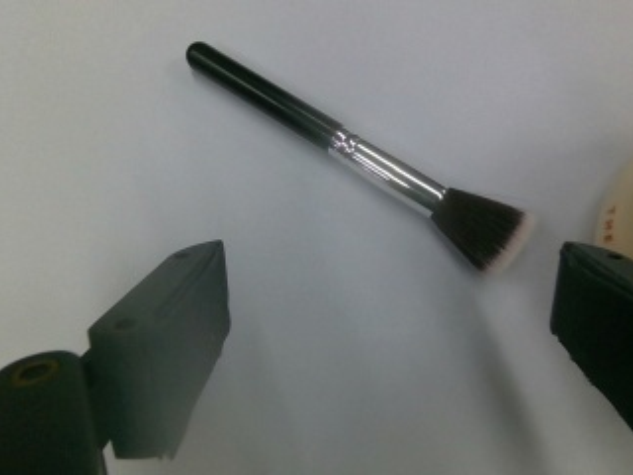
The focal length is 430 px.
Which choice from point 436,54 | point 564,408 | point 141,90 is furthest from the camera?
point 141,90

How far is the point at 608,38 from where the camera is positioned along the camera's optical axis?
0.16 meters

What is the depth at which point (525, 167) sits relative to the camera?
0.15 m

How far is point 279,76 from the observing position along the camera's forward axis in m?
0.18

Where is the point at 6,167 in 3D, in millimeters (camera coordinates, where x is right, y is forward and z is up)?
(-132, 194, 30)

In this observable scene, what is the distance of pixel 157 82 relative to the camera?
188 mm

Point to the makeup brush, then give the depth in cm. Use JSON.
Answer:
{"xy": [359, 153], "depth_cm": 16.0}

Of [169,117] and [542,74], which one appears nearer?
[542,74]

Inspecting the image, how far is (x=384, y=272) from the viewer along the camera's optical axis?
0.517 feet

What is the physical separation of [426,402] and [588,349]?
0.08 m

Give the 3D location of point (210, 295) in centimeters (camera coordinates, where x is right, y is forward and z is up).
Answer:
(-2.1, 9.0, -1.2)

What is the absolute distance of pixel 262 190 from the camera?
0.17 meters

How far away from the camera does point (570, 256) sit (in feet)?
0.28

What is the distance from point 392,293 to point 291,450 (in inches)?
2.60

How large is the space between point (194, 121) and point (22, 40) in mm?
95

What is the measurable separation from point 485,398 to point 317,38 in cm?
15.4

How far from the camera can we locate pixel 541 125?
0.15 meters

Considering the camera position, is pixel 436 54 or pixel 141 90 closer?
pixel 436 54
